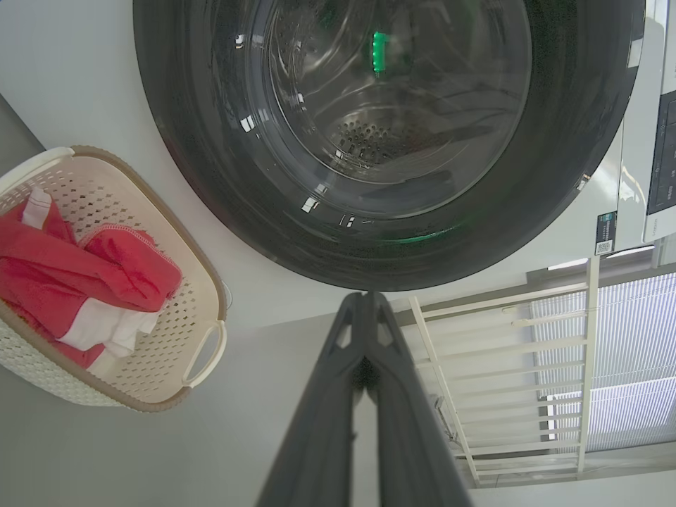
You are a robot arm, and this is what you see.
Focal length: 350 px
[INFO] pixel (535, 333) depth from viewpoint: 59.6 inches
[INFO] Euclidean pixel (538, 314)–pixel (82, 127): 65.1 inches
[INFO] sensor-to-pixel (619, 226) distance: 15.8 inches
[INFO] camera-nearest of pixel (149, 163) and pixel (560, 196): pixel (560, 196)
